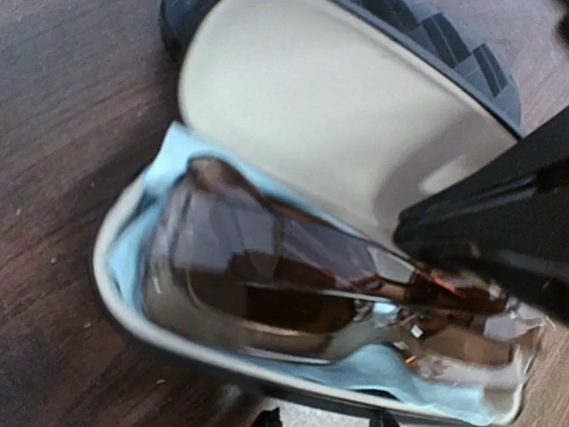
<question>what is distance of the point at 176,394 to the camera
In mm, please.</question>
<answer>Roughly 106 mm.</answer>
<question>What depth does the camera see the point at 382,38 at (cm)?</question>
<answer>Depth: 9.0 cm.</answer>
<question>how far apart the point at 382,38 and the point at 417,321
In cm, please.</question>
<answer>I'd say 7.9 cm.</answer>
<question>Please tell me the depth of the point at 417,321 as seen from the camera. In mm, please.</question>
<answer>Roughly 99 mm from the viewpoint.</answer>
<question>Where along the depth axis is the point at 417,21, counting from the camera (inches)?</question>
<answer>The point at 417,21 sits about 4.7 in away.</answer>
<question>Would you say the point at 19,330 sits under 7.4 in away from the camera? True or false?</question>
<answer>True</answer>
